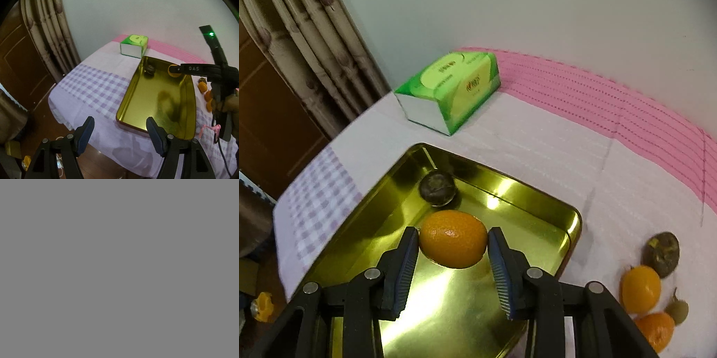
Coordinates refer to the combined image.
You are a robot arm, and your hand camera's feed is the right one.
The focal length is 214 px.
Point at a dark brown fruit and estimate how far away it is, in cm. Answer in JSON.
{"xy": [437, 188], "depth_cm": 20.8}
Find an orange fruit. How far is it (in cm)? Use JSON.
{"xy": [453, 238], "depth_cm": 10.8}
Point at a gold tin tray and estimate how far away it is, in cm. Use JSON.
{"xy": [531, 196], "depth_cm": 16.0}
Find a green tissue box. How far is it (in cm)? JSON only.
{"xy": [451, 90], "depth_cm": 24.6}
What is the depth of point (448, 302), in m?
0.162
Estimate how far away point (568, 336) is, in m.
0.115
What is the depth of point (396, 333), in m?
0.154
